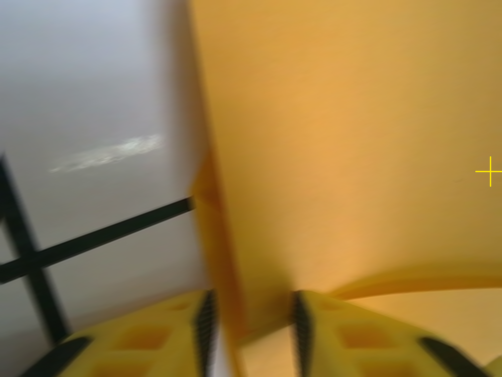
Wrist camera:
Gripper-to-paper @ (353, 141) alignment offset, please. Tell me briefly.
3.3 cm right and 4.1 cm up, then it's aligned.
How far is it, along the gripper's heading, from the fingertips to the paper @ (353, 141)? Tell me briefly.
Estimated 3.0 cm.
